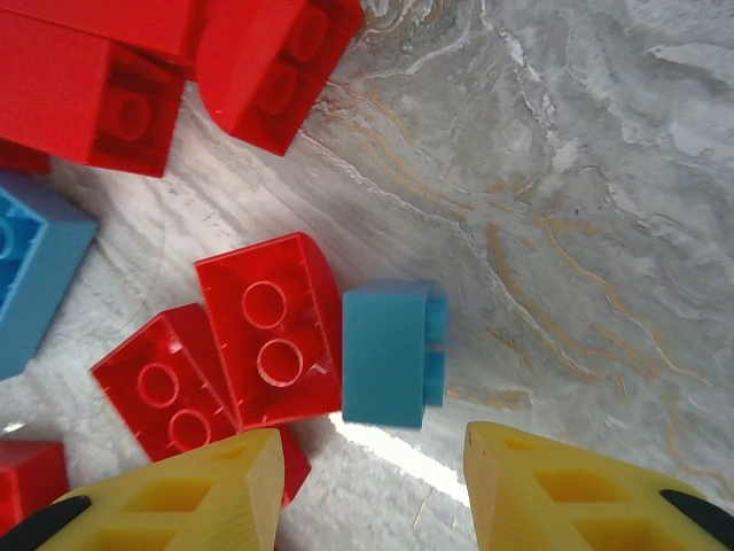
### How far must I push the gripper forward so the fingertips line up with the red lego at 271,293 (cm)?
3.9

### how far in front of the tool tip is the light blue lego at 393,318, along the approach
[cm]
1.9

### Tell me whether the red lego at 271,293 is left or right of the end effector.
left

